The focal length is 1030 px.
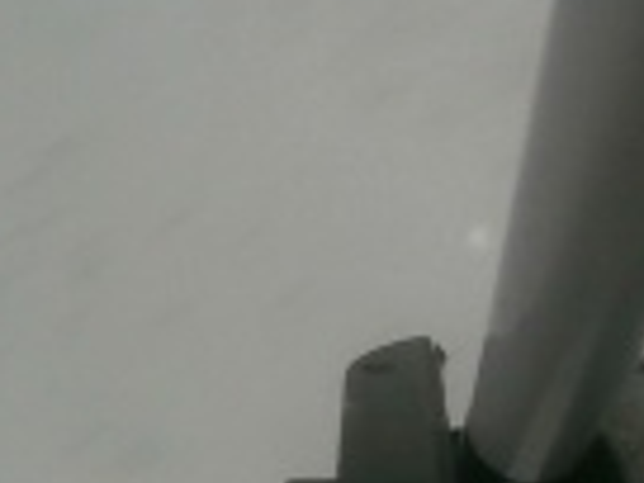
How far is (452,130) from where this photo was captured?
194 mm

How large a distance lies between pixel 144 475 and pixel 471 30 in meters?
0.108

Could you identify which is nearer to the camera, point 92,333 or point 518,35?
point 518,35

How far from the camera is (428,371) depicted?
102 millimetres

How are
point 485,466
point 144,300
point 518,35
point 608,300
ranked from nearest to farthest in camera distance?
point 608,300 → point 485,466 → point 518,35 → point 144,300

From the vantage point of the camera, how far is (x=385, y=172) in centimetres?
19.9

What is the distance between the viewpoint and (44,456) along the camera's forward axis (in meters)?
0.222

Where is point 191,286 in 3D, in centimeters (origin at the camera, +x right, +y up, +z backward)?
(-2.6, -1.0, -21.6)

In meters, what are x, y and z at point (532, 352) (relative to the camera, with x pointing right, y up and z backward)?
(0.015, -0.008, -0.071)

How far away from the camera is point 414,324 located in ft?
0.600

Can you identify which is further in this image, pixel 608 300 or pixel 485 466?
pixel 485 466

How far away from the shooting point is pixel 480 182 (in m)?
0.186

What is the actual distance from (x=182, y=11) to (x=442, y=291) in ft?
0.345

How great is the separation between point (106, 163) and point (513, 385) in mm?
183

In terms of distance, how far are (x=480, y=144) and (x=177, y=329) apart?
7.3 cm

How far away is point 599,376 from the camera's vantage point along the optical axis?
0.071 m

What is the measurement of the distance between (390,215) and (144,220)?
63mm

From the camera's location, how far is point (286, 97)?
0.725 ft

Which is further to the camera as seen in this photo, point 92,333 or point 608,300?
point 92,333

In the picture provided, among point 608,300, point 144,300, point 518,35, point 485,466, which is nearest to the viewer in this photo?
point 608,300

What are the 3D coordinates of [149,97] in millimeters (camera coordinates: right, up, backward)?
(-39, 32, -245)

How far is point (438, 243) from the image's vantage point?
18.7 centimetres

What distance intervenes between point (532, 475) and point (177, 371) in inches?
5.16
